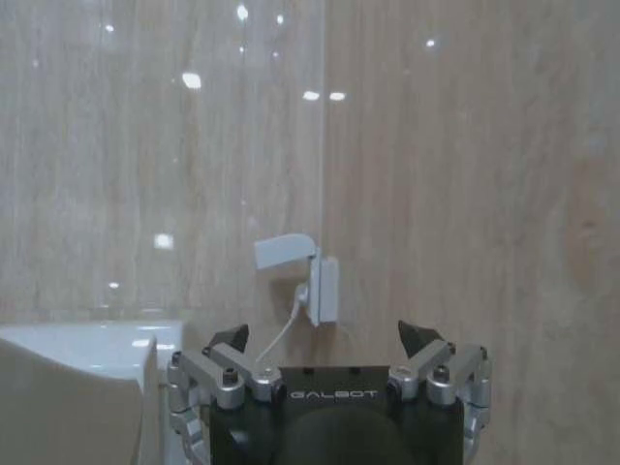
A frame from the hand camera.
Guess how far the point at <278, 350> is from the lens.
Maybe 683 mm.
how far away is the wall seen at <329, 339> from the camera in this shot
Depth: 604 mm.
How far off is the point at <98, 288> from whoever took this picture?
624 mm.
Find the distance between the point at <143, 293> and the camera.
About 640 mm.
Which one is deeper in the image, the point at <204, 275> or the point at <508, 143>?
The point at <204, 275> is the more distant one.
What's the distance between the point at <145, 150> and the wall seen at <329, 339>?
Just about 487 mm.
Camera-to-point at <145, 150> range?
660 mm from the camera.
